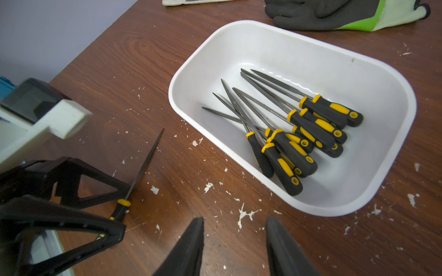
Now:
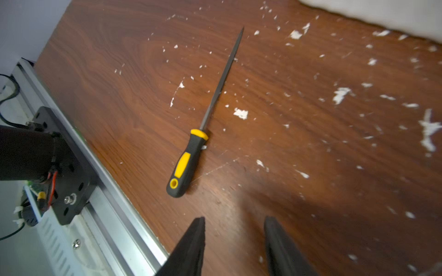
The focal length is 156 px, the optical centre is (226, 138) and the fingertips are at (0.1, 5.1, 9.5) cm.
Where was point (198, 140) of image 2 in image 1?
[122, 207]
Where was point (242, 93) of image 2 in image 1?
[158, 176]
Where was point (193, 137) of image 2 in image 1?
[119, 205]
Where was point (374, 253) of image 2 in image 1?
out of view
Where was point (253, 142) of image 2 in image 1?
[157, 212]
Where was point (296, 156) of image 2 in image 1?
[178, 224]
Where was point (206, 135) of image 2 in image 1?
[129, 203]
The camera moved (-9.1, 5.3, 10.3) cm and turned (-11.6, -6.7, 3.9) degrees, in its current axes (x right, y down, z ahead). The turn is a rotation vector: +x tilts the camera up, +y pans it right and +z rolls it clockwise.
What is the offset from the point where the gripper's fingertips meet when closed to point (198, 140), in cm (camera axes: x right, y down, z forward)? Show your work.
Same point in image 1: (122, 207)
Lens distortion: small
With the camera's turn undone = (122, 207) rotated by (11.6, 6.7, -3.9) degrees = (155, 174)
Disparity in x = 155 − 198 = -43 px
Pixels from centre = 155 − 226 = -71 px
Depth = (focal length × move right − pixels from centre × move ahead) ÷ disparity = (156 × (-9.1) − (-71) × 10.3) ÷ (-43) = (-1419.6 − (-731.3)) ÷ (-43) = -688.3 ÷ (-43) = 16.0 cm
Right of the camera = (x − centre x) × depth ÷ focal length = (198 − 226) × 16.0 ÷ 156 = -2.9 cm
Down from the camera = (y − centre y) × depth ÷ focal length = (140 − 138) × 16.0 ÷ 156 = 0.2 cm
From the fingertips = (right, down, depth) − fingertips = (-2.9, 0.2, 16.0) − (0.1, 5.1, 9.5) = (-3.0, -4.9, 6.5) cm
Between the fingers? no
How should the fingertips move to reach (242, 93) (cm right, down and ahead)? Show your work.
Same point in image 1: (158, 176)
Lens distortion: small
With the camera's turn undone = (158, 176) rotated by (11.6, 6.7, -3.9) degrees = (182, 146)
Disparity in x = 182 − 242 = -60 px
Pixels from centre = 182 − 226 = -44 px
Depth = (focal length × move right − pixels from centre × move ahead) ÷ disparity = (156 × (-9.1) − (-44) × 10.3) ÷ (-60) = (-1419.6 − (-453.2)) ÷ (-60) = -966.4 ÷ (-60) = 16.1 cm
Right of the camera ≈ 1.6 cm
Down from the camera ≈ -4.3 cm
From the fingertips = (right, down, depth) − fingertips = (1.6, -4.3, 16.1) − (0.1, 5.1, 9.5) = (1.5, -9.4, 6.6) cm
Between the fingers? no
